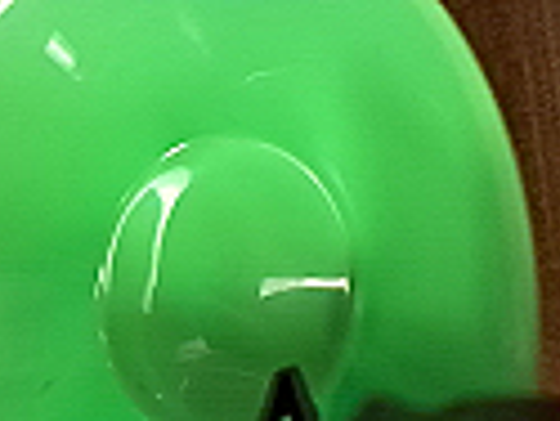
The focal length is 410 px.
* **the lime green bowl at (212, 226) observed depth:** 19.3 cm.
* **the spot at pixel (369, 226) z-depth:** 13.2 cm.
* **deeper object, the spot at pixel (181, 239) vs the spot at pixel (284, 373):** The spot at pixel (181, 239).
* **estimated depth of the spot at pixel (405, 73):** 9.2 cm.
